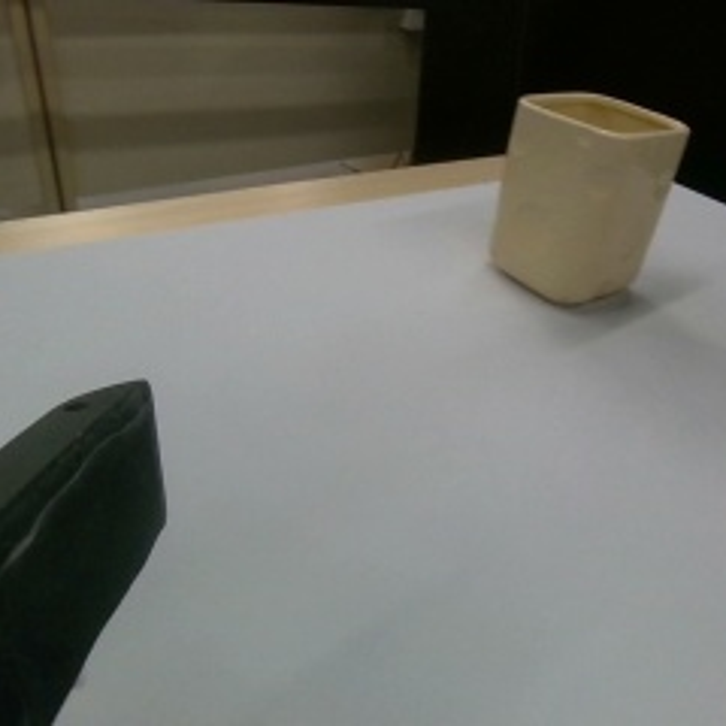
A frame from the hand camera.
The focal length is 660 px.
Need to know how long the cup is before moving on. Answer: Roughly 135 mm
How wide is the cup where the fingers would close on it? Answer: Roughly 96 mm
